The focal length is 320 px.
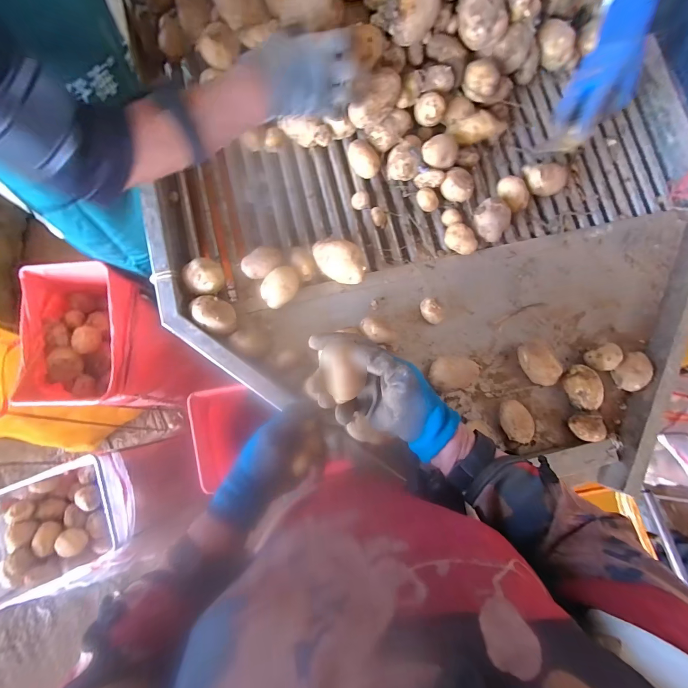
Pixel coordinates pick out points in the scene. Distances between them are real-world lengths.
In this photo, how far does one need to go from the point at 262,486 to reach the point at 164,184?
529mm

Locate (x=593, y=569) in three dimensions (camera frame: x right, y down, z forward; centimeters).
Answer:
(20.0, 18.0, 25.4)

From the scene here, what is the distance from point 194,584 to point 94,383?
2.064 feet

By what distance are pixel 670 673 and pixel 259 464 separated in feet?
1.071

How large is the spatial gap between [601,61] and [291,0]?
1.514ft

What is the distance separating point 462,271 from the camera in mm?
565

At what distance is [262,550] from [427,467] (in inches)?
7.32

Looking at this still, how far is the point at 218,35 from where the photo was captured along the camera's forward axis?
1.622ft

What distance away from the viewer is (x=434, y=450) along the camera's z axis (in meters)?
0.329

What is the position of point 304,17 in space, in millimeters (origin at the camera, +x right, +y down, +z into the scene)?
(-58, -473, 459)

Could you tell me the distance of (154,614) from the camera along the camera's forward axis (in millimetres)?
259

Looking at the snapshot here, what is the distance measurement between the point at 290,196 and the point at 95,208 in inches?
12.15

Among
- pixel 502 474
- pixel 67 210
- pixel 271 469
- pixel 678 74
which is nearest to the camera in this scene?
pixel 502 474

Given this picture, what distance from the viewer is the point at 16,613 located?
1.027 metres

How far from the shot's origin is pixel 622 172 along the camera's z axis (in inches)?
24.68

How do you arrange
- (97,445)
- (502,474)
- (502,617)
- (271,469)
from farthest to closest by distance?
(97,445) → (271,469) → (502,474) → (502,617)

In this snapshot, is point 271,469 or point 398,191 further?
point 398,191

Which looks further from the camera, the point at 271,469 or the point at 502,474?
the point at 271,469

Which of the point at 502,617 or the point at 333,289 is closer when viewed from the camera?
the point at 502,617

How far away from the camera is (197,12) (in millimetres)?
527

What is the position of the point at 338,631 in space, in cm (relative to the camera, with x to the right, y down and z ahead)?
(-0.3, 16.7, 18.4)

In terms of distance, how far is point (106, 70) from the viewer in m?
0.409

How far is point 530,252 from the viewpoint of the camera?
22.71 inches
